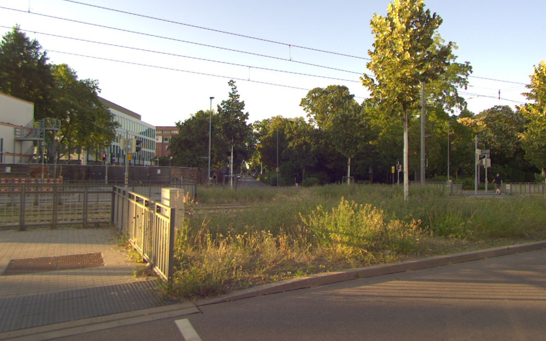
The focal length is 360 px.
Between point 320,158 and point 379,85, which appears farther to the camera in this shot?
point 320,158

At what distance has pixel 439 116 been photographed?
51159 mm

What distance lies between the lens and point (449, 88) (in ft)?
170

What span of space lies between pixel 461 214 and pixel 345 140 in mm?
16447

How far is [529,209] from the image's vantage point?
915cm

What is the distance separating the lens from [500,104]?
56.3m

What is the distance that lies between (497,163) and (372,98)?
55727mm

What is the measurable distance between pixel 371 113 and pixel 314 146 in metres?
13.4

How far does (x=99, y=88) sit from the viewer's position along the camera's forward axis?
5827 cm

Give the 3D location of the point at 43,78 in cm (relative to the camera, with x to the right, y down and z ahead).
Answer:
(-3015, -1154, 4498)

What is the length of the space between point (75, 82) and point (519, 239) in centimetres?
6496

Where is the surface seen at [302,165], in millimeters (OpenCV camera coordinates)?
(4509, -703, 55874)

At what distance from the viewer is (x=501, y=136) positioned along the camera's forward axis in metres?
54.3

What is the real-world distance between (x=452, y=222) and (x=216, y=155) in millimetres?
56124

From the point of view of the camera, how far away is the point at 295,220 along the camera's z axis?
24.5 ft

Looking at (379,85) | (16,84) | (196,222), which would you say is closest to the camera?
(196,222)

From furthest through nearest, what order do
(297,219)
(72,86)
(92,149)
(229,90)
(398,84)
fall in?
(92,149) > (72,86) > (229,90) > (398,84) > (297,219)

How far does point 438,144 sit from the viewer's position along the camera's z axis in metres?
52.1

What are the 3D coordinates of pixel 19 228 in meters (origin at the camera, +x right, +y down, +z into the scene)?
(-5.43, 1.19, 7.38)

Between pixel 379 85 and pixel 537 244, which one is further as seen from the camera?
pixel 379 85

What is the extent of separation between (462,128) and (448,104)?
580 cm

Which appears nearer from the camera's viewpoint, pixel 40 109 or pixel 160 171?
pixel 160 171

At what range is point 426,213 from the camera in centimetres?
844
